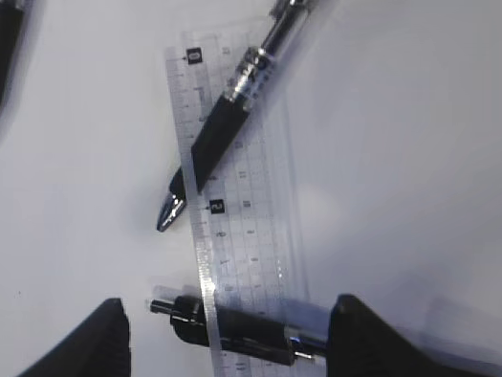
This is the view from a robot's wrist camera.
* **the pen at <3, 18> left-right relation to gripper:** Left
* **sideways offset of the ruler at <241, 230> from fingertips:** 0.7 centimeters right
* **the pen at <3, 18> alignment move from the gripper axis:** 7.6 centimeters left and 6.6 centimeters up
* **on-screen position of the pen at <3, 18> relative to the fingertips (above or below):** Above
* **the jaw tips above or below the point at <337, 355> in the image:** Above
